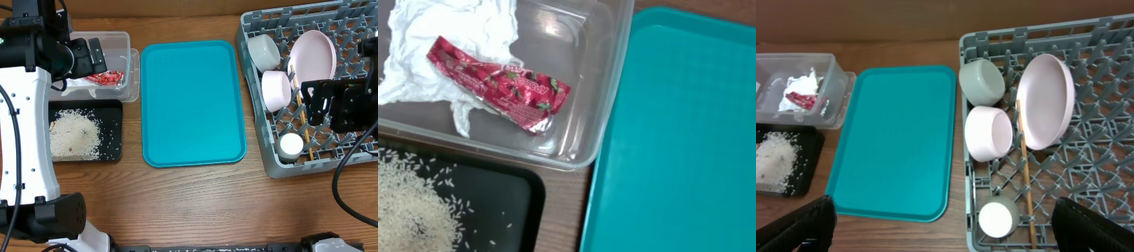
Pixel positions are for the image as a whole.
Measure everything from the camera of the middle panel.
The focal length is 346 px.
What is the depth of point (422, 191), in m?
0.37
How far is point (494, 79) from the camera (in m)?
0.33
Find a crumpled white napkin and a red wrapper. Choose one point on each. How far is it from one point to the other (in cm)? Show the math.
Crumpled white napkin: at (443, 28), depth ≈ 33.3 cm
Red wrapper: at (500, 86), depth ≈ 33.6 cm
Gap across the image ≈ 7.8 cm
Depth gap = 33.6 − 33.3 = 0.3 cm
Distance = √(gap across the image² + depth gap²) = √(7.8² + 0.3²) = 7.8 cm
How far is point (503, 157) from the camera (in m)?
0.37
